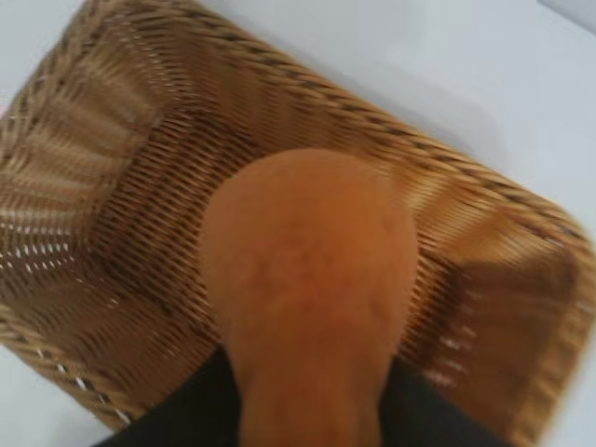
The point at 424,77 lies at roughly 0.23 m from the camera.
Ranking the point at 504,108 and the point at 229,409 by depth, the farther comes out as the point at 504,108.
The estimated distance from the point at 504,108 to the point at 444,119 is 0.03 m.
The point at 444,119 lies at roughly 0.22 m from the camera.
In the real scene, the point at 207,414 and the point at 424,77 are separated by 0.20 m, point to point.
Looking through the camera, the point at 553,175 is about 0.22 m away.
